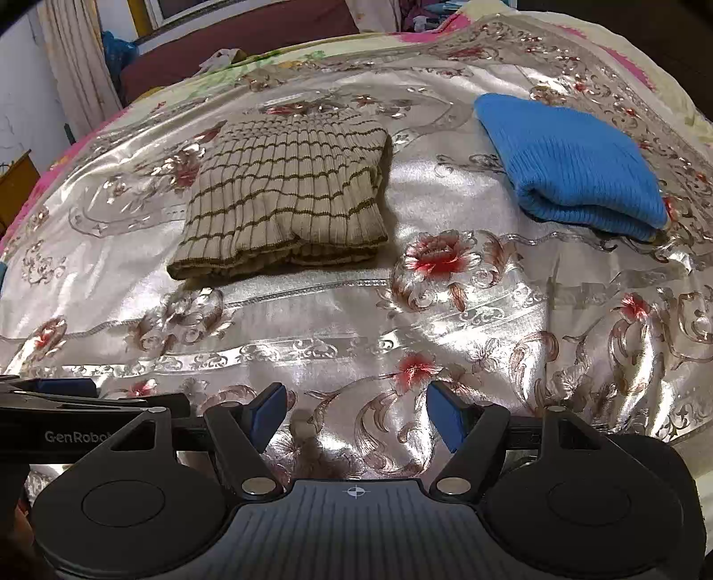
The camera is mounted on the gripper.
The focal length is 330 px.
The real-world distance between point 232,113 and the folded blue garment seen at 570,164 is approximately 0.587 metres.
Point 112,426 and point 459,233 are 0.246 metres apart.
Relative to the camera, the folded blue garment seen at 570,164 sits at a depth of 0.223 metres.
